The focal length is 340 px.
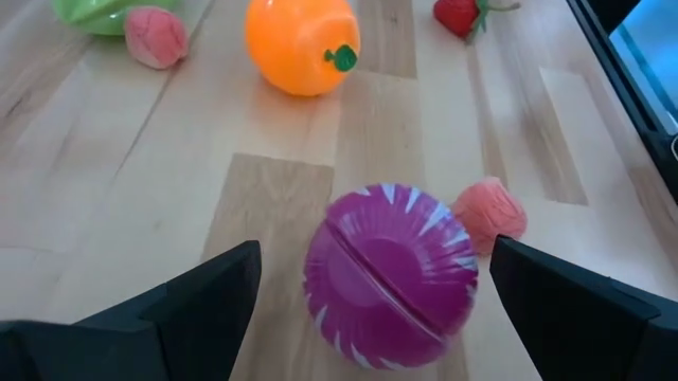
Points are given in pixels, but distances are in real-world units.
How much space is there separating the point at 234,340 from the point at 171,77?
0.14m

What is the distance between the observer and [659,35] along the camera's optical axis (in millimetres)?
2008

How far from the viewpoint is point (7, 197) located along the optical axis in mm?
130

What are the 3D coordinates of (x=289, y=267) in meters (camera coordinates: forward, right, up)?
(0.133, -0.020, -0.028)

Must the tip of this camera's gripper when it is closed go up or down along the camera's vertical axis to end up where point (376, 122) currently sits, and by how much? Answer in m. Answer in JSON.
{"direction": "up", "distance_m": 0.057}

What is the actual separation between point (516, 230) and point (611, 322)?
0.07 m

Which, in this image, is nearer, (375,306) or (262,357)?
(375,306)

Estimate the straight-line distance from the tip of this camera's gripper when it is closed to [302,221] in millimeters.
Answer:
44

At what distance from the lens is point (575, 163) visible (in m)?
0.19

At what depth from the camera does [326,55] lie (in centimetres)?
15.6

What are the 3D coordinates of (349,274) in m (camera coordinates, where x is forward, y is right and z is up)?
(0.097, 0.002, -0.023)

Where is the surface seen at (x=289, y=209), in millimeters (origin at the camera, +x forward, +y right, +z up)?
(146, -22, -6)

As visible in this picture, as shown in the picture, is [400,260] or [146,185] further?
[146,185]

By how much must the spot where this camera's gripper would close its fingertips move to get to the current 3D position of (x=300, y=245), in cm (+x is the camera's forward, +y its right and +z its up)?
(2.9, -2.7, -0.1)

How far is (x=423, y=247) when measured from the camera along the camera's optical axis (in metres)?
0.09

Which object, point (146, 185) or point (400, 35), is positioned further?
point (400, 35)

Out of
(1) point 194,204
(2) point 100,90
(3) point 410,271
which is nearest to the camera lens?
(3) point 410,271

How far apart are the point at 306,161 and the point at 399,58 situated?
102 mm

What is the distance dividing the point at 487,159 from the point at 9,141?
21.9cm

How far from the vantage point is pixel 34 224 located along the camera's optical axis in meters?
0.13

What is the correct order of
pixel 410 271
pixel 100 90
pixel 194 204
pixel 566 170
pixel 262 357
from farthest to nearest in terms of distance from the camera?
pixel 566 170, pixel 100 90, pixel 194 204, pixel 262 357, pixel 410 271

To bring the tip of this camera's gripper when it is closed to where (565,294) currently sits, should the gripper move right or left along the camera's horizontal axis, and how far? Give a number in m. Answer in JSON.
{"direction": "right", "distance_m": 0.039}

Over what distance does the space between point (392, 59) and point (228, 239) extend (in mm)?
148

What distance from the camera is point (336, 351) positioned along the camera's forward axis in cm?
12.0

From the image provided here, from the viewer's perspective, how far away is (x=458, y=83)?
21.0 cm

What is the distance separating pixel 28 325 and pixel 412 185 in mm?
144

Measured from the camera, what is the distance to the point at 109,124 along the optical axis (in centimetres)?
15.4
